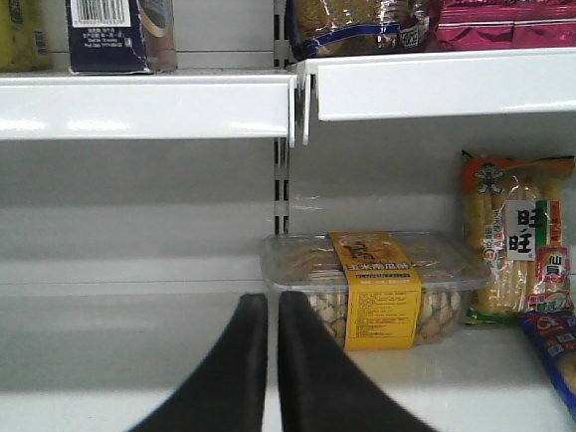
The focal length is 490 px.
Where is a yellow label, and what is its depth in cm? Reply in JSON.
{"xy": [384, 282], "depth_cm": 49.5}
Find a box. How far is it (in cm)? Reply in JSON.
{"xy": [118, 22], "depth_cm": 27.3}
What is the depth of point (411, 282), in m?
0.495
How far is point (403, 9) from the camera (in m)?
0.468
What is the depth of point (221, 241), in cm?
65.6
